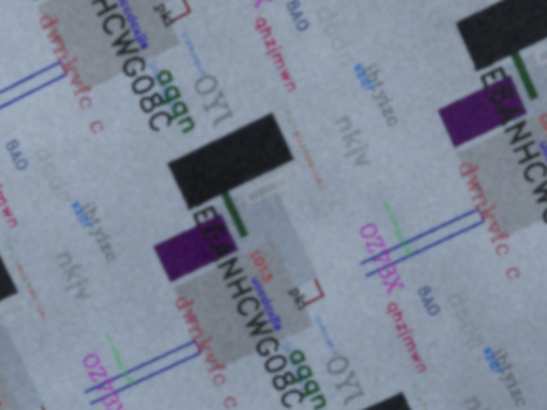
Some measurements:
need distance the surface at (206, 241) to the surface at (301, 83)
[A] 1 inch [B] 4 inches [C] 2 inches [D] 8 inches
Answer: [A] 1 inch
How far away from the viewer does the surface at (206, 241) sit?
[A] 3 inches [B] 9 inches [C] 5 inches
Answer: [C] 5 inches
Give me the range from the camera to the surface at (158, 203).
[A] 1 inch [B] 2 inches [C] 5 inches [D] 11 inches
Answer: [C] 5 inches
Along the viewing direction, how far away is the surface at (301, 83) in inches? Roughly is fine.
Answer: 5 inches.
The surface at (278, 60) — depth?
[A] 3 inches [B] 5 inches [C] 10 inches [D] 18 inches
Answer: [B] 5 inches
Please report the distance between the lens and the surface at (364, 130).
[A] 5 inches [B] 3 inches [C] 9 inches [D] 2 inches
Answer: [A] 5 inches
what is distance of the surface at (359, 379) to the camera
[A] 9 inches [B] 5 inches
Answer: [B] 5 inches
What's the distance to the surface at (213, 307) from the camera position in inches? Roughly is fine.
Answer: 5 inches.
